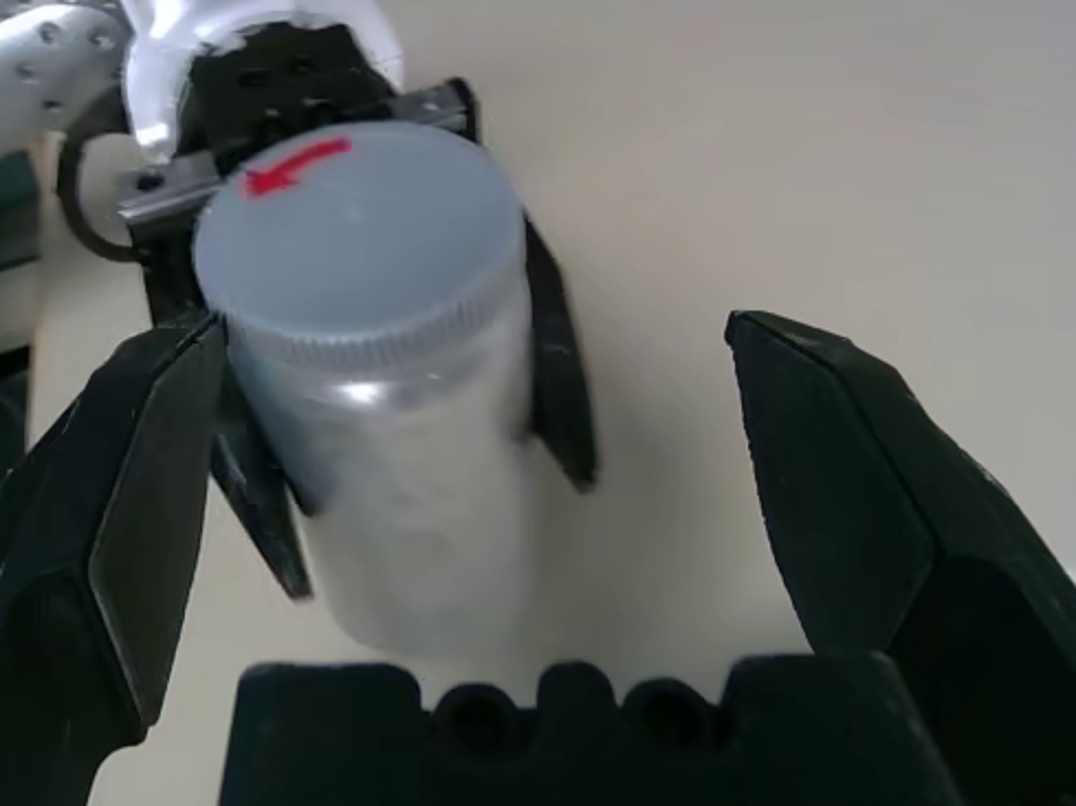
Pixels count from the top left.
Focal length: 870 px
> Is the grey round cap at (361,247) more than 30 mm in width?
yes
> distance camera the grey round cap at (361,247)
about 5.1 in
